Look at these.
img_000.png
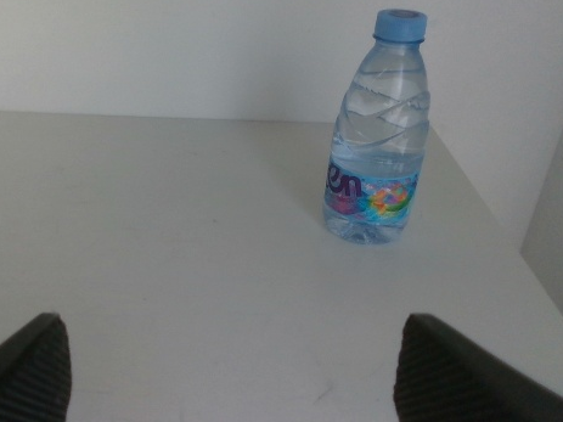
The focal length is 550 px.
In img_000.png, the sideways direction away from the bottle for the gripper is left.
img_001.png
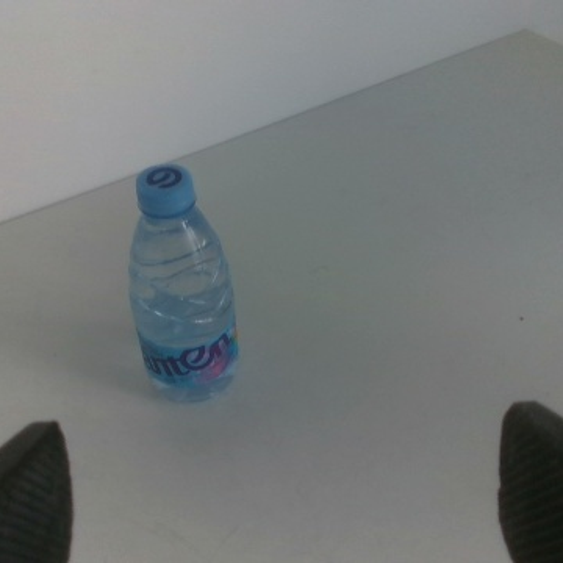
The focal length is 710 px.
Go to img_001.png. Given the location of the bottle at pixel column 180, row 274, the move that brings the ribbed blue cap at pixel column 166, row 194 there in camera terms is 0.4 cm right, 4.3 cm down and 2.5 cm forward.
